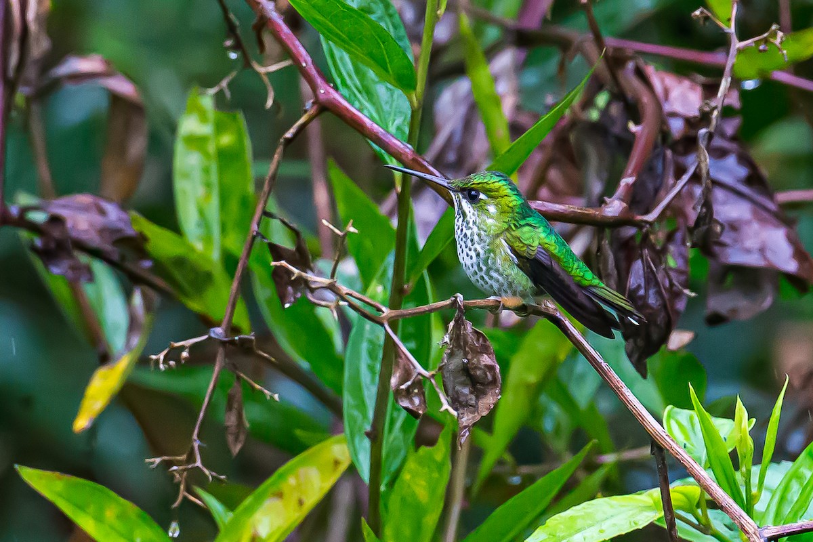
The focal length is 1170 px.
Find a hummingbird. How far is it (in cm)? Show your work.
Pixel: (525, 253)
Edge pixels: (389, 167), (618, 328)
Size in pixels = sqrt((618 - 389)^2 + (328 - 167)^2) = 280 px
Physical size: about 9.4 cm
Distance from the camera = focal length * physical size / size in pixels = 1170 * 9.4 / 280 = 39.3 cm
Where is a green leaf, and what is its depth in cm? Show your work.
Pixel: (367, 379)
Edge pixels: (366, 480), (390, 256)
Size in pixels = sqrt((390 - 366)^2 + (480 - 256)^2) = 225 px
Physical size: about 8.1 cm
Distance from the camera = focal length * physical size / size in pixels = 1170 * 8.1 / 225 = 42.1 cm
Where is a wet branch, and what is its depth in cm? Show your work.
Pixel: (225, 325)
Edge pixels: (173, 507), (313, 104)
Size in pixels = sqrt((313 - 173)^2 + (507 - 104)^2) = 427 px
Physical size: about 13.4 cm
Distance from the camera = focal length * physical size / size in pixels = 1170 * 13.4 / 427 = 36.7 cm
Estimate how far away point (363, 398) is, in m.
0.421
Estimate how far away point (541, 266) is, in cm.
38.5
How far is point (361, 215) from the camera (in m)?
0.447
